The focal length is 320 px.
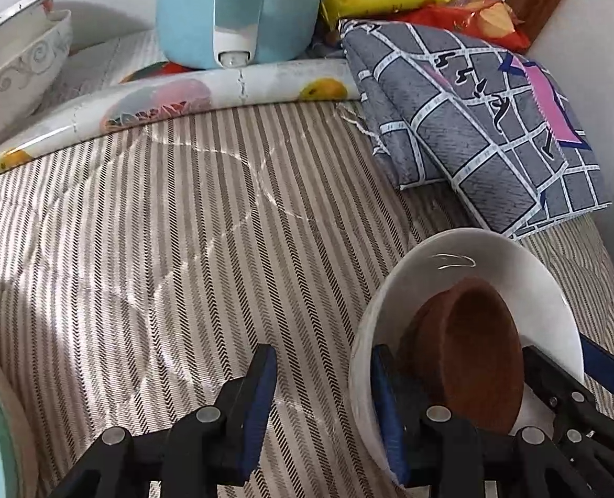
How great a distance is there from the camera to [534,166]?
0.704 ft

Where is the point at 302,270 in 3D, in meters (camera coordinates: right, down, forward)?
(-0.002, 0.012, 0.172)

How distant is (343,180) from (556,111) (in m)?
0.25

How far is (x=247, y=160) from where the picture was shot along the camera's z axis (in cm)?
20.1

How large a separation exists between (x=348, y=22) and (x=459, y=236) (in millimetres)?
181

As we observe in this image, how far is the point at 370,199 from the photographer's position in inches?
7.97

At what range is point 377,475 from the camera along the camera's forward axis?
0.13 metres

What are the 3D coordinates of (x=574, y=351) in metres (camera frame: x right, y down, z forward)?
(0.133, 0.049, 0.113)

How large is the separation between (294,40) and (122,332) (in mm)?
246

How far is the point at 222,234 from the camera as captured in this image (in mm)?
175

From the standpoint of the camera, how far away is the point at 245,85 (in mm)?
201

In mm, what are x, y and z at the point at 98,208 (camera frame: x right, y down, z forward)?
(-129, -27, 169)

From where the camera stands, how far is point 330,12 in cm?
24.2

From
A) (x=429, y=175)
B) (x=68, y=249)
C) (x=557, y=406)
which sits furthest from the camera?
(x=429, y=175)

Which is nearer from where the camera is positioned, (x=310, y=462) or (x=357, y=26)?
(x=310, y=462)

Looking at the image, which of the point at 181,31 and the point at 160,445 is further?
the point at 181,31

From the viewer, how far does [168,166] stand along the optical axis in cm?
18.9

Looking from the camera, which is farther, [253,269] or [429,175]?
[429,175]

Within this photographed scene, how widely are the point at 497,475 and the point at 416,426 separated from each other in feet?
0.09

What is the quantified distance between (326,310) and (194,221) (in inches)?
3.51

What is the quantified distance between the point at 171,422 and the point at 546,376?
181mm

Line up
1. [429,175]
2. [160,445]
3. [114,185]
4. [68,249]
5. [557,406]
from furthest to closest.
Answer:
[429,175] > [114,185] > [68,249] > [557,406] > [160,445]

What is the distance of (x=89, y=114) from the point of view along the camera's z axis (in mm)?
173
